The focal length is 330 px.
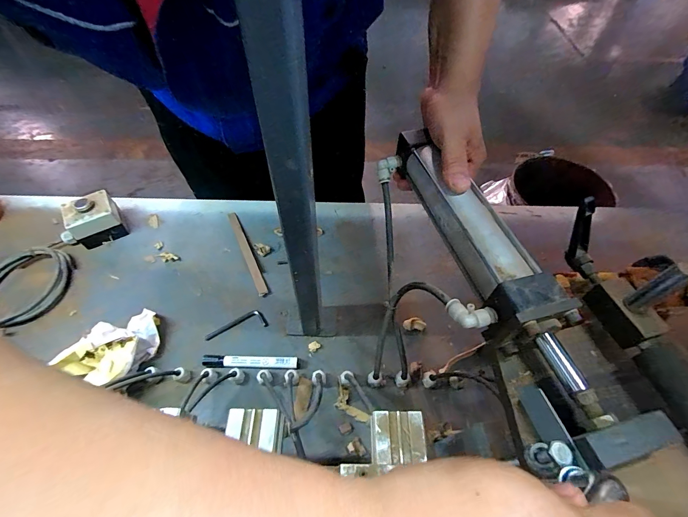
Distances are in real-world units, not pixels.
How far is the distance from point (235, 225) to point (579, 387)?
59.3cm

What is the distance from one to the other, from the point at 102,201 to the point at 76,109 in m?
1.302

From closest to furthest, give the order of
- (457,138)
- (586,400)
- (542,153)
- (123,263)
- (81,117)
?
(586,400)
(457,138)
(123,263)
(542,153)
(81,117)

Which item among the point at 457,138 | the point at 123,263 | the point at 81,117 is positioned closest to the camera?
the point at 457,138

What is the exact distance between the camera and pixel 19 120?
1711mm

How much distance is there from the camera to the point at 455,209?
31.8 centimetres

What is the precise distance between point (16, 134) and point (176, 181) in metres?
0.884

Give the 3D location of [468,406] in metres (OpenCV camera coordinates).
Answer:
(0.176, 0.209, 0.464)

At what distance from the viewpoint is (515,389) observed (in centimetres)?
26.5

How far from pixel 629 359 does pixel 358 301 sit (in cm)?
37.0

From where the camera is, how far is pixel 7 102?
173.3 cm

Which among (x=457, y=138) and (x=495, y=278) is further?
(x=457, y=138)

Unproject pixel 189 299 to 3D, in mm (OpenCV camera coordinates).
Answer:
(-257, 69, 547)

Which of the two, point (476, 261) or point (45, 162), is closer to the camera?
point (476, 261)

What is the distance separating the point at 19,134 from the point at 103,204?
1674mm

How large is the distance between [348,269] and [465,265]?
1.023 ft

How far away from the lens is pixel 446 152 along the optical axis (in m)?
0.332

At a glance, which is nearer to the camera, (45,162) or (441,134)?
(441,134)

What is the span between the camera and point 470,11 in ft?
1.053

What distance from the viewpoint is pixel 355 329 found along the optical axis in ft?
1.749

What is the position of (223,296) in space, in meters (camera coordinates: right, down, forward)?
(-0.207, 0.064, 0.561)

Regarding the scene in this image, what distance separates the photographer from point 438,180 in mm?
344

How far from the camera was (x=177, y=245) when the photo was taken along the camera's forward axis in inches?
24.80
